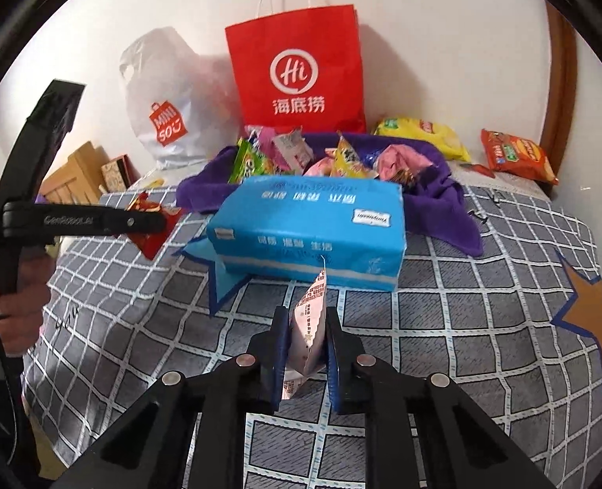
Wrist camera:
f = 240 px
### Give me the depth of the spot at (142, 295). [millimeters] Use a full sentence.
The distance between the lens and the spot at (142, 295) is 211 millimeters.

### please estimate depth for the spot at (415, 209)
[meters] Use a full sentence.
Along the camera's viewing axis, the spot at (415, 209) is 0.217 meters out.

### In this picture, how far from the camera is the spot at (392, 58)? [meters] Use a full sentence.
From where the picture was taken, the spot at (392, 58) is about 0.347 meters away.

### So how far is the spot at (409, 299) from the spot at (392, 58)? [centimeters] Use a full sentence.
The Euclidean distance from the spot at (409, 299) to the spot at (392, 58) measures 45.5 centimeters.

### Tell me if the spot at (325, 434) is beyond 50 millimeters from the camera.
yes

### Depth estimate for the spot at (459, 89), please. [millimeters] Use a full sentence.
The range from the camera to the spot at (459, 89) is 341 millimeters.

